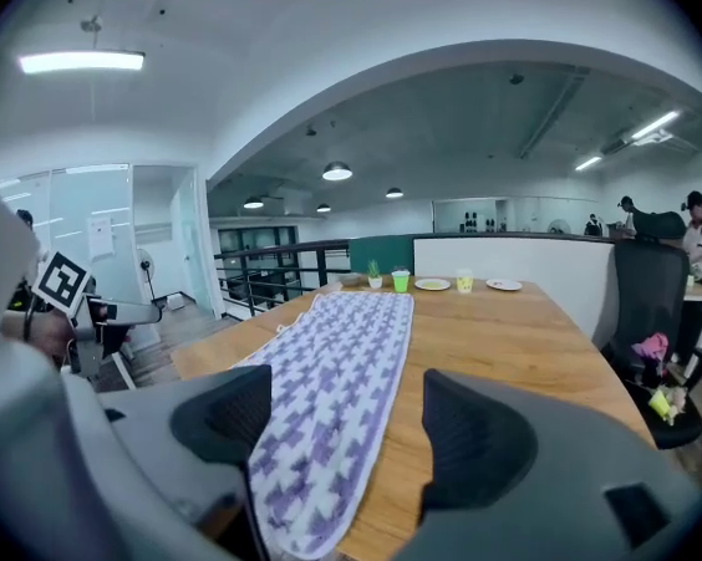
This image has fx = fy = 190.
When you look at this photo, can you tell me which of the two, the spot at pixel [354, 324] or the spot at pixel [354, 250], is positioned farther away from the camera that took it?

spot at pixel [354, 250]

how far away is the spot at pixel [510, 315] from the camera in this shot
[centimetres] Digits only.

46.5

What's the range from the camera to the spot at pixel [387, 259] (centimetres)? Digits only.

111.4

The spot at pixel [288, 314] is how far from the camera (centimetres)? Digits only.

65.3

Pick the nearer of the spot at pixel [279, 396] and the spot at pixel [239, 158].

spot at pixel [279, 396]

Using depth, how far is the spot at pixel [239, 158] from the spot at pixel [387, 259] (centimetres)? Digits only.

228.3

